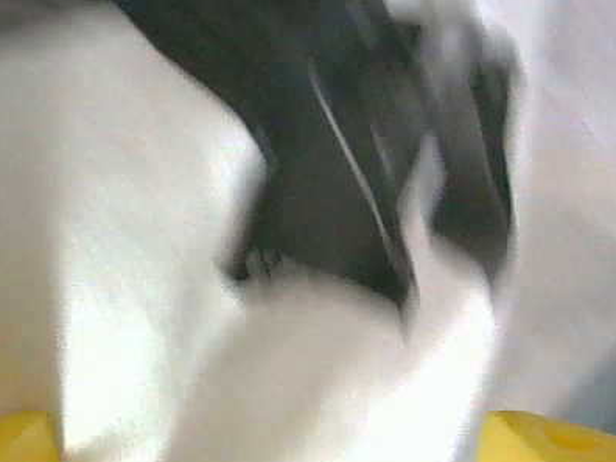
1. checking depth order, the spot at pixel (x=442, y=414) or the spot at pixel (x=374, y=333) nearer the camera?
The spot at pixel (x=374, y=333).
2. Give me the range from the camera to the t-shirt at (x=241, y=430). Report lengths in metres.
0.126 metres.
3. Compute the depth of the spot at pixel (x=322, y=386) in camera coordinates. Report lengths in metres.
0.140 metres.
4. farther from camera: the spot at pixel (x=126, y=30) or the spot at pixel (x=338, y=338)?
The spot at pixel (x=338, y=338).
5. For the log: distance between the spot at pixel (x=322, y=386) and the t-shirt at (x=241, y=430)? Report lengths in metres.
0.023 metres.
